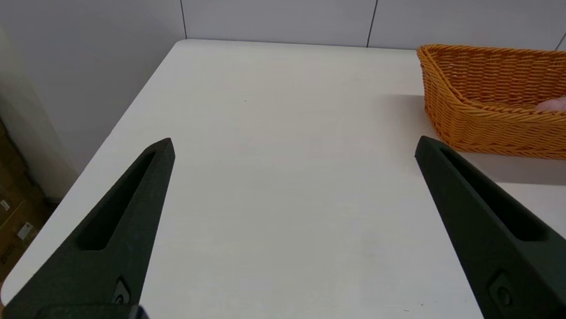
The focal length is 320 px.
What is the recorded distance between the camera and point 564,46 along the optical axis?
2.454ft

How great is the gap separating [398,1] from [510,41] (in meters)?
0.29

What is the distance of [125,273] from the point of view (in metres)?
0.07

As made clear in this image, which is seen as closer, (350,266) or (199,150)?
(350,266)

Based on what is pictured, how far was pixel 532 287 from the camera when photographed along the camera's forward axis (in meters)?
0.07

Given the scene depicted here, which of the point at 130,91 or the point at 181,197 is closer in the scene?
the point at 181,197

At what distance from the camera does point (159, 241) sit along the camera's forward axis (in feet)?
1.04

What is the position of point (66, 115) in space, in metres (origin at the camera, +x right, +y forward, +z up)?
(-0.591, 0.861, 0.120)

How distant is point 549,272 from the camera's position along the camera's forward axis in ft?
0.22

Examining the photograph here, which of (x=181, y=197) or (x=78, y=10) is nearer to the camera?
(x=181, y=197)

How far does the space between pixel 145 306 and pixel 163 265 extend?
3.9 centimetres

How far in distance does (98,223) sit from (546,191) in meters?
0.51

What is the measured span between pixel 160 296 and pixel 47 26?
73.0cm

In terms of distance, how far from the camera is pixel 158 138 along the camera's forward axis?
0.44m

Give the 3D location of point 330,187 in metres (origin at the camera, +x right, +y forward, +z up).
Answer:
(0.057, 0.391, -0.033)

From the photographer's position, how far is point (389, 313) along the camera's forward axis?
0.28 m

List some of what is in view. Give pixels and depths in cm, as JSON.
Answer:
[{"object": "basket", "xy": [482, 122], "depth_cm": 40.3}]

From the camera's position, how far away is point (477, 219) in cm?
8.8
